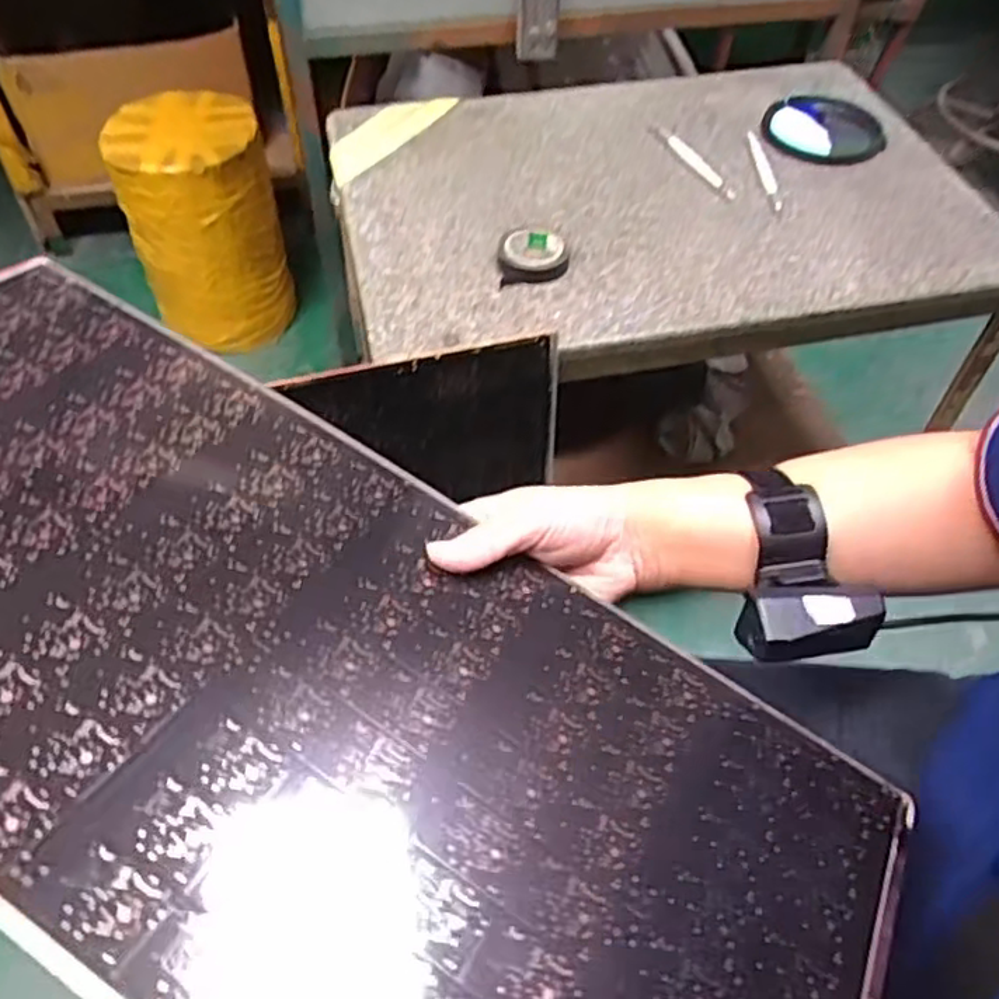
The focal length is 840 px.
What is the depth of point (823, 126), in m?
0.926
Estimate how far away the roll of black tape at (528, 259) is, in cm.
76.6
